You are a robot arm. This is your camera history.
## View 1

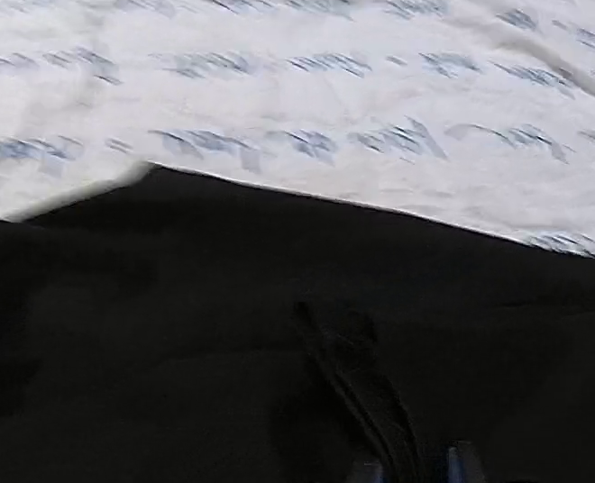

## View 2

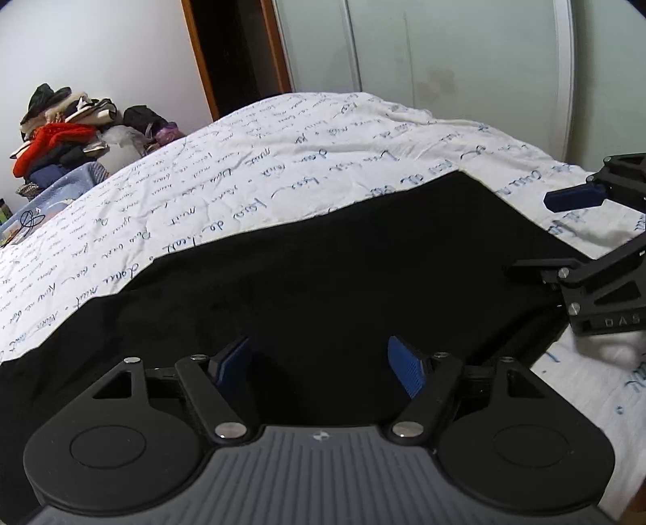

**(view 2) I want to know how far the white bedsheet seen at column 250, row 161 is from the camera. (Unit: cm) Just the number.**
40.0

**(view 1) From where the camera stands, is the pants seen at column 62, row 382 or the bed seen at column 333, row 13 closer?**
pants

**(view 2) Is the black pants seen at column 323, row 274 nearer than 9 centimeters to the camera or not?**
No.

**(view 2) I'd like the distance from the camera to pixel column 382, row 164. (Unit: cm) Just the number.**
31.1

